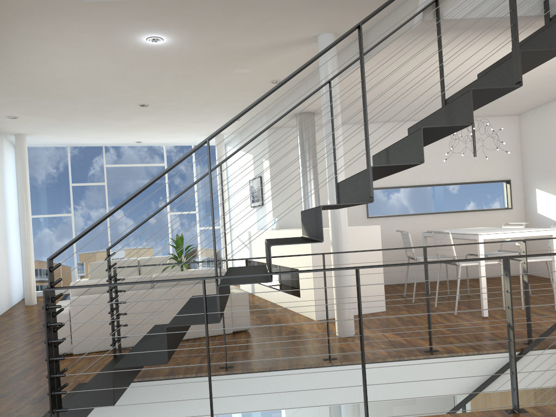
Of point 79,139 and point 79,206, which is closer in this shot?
point 79,139

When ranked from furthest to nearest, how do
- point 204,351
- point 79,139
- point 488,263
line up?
point 79,139
point 488,263
point 204,351

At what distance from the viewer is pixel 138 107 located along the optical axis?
5.70 meters

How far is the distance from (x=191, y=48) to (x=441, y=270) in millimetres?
4459

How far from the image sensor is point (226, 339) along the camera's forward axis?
395cm

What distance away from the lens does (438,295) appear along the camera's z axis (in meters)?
5.44

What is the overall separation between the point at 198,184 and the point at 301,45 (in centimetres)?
492

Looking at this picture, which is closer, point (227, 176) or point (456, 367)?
point (456, 367)

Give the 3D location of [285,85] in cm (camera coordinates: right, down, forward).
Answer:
(8, -146, 519)

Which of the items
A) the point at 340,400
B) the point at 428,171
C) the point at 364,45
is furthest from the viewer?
the point at 428,171

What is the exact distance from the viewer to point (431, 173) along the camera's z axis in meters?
6.57

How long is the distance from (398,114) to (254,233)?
2.37 metres

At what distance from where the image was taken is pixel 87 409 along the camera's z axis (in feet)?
8.10

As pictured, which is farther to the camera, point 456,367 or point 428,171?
point 428,171

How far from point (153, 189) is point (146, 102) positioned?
3.03 metres

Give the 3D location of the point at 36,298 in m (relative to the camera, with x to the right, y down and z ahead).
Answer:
(-3.42, 1.09, 6.81)

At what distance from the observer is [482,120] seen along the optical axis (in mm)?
6614

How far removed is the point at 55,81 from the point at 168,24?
1.74 metres

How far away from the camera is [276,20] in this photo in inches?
138

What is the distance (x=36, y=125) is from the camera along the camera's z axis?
6278 mm

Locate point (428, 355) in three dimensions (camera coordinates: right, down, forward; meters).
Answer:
(0.99, 0.88, 3.16)

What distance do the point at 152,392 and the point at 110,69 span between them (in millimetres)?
2851

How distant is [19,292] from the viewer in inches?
286
